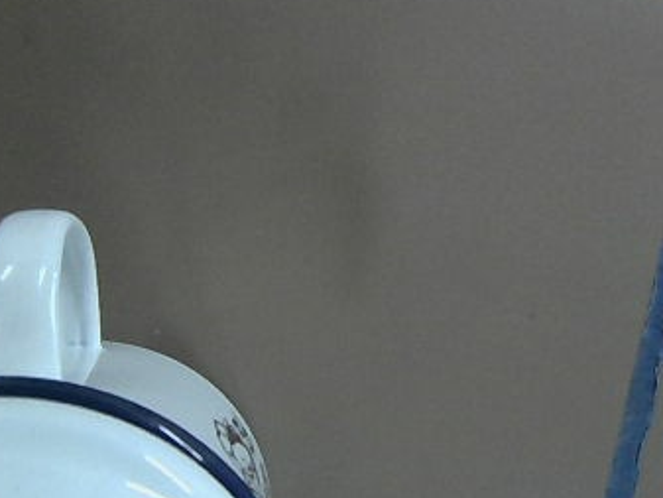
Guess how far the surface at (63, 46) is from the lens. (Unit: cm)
around 25.8 centimetres
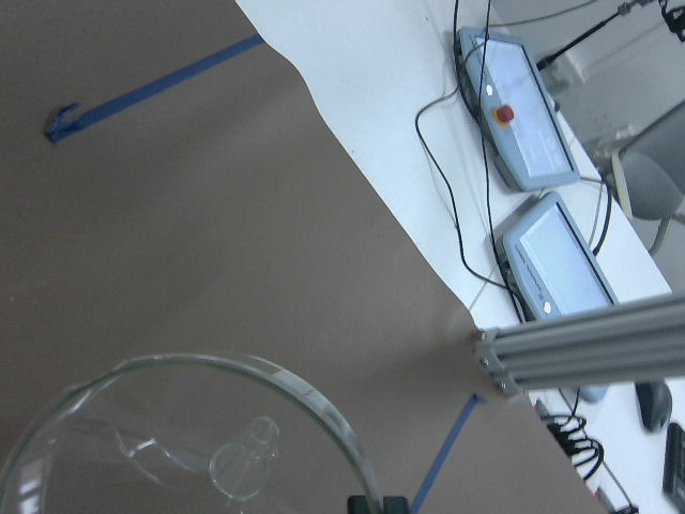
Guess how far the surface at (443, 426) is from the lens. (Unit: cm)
around 45.7 centimetres
